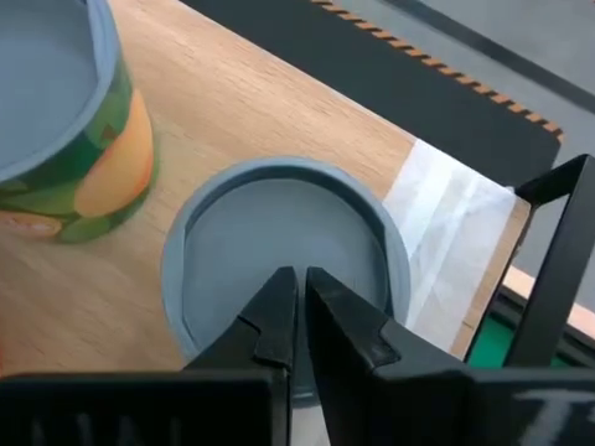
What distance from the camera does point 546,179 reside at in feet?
0.497

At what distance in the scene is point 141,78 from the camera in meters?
0.156

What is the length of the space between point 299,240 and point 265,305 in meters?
0.038

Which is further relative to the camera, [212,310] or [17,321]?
[17,321]

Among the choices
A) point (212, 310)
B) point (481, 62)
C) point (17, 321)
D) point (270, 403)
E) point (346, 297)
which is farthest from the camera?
point (481, 62)

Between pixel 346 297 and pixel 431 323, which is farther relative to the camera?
pixel 431 323

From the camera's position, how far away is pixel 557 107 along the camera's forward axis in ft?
4.371

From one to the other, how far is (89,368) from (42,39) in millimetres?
101

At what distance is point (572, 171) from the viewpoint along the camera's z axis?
139 mm

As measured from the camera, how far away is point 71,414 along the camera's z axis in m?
0.035

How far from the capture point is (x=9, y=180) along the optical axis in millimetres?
82

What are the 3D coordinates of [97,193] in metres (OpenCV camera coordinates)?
(-0.056, -0.008, 0.108)

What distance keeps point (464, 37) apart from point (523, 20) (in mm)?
237

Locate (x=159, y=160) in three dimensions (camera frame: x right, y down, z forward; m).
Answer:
(-0.052, -0.024, 0.148)

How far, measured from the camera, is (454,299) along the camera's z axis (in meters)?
0.150

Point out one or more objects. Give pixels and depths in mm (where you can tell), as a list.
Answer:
- short can (285,265)
- wooden board (249,113): 158 mm
- green-and-orange labelled can (14,113): 91 mm

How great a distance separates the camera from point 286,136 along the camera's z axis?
6.19 inches

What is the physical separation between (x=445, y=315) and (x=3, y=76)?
0.153 metres
